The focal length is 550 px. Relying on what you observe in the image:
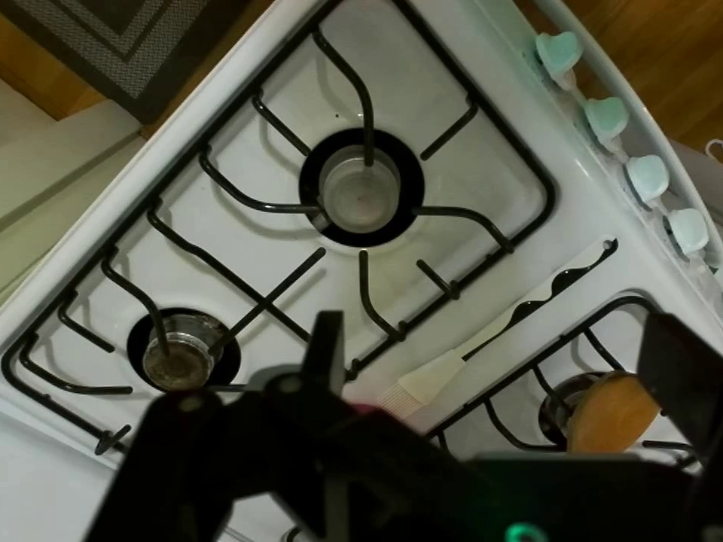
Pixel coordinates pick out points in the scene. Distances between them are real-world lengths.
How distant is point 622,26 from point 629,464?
4.825 feet

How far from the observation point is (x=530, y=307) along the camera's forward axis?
0.486m

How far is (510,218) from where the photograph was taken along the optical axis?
45.9 cm

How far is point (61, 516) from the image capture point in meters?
0.507

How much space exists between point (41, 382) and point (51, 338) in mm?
52

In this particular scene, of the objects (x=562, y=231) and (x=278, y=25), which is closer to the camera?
(x=278, y=25)

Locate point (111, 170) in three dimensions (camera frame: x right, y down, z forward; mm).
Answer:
(-527, -213, 1196)

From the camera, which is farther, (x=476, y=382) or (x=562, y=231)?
(x=476, y=382)

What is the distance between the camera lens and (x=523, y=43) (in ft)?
1.325

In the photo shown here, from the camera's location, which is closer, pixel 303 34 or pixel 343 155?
pixel 303 34

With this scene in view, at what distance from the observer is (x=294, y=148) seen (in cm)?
43.2

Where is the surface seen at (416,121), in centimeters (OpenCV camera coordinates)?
(4.2, -11.4, 42.2)

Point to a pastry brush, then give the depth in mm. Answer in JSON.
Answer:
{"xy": [431, 376], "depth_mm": 513}

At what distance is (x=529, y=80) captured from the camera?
40.0 cm

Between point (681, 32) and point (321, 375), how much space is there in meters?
1.533

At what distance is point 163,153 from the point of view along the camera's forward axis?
0.413 m

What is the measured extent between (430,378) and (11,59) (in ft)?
4.348

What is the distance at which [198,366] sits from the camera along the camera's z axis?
1.640 ft
